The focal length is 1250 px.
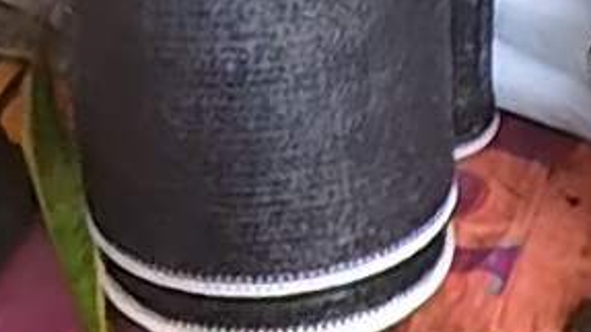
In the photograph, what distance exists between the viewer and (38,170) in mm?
1003

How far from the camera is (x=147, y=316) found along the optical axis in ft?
2.78

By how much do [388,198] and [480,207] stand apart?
0.683 ft

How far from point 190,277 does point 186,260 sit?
0.02 m

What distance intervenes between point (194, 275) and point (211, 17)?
0.18m

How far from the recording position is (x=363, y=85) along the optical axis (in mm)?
744

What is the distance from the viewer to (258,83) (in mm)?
725

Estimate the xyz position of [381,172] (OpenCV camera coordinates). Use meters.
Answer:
(0.054, 0.004, 0.779)

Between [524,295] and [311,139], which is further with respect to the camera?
[524,295]

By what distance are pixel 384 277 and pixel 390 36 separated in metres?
0.17

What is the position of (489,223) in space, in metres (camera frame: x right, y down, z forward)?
(0.150, 0.045, 0.969)

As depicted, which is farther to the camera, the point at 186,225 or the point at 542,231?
the point at 542,231

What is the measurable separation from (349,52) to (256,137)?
7.5 centimetres

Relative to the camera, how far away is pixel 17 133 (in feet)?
3.35

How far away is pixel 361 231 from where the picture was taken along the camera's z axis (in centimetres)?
78.8

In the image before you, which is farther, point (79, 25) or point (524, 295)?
point (524, 295)

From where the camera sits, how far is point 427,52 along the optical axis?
0.79 metres

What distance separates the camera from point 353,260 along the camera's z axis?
79.6cm

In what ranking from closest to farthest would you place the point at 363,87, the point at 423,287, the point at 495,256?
the point at 363,87 → the point at 423,287 → the point at 495,256

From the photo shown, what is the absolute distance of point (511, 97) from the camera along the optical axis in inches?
39.42

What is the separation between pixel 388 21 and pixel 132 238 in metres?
0.22

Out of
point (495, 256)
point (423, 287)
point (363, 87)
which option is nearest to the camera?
point (363, 87)

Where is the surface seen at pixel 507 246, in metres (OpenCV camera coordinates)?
(0.163, 0.062, 0.960)
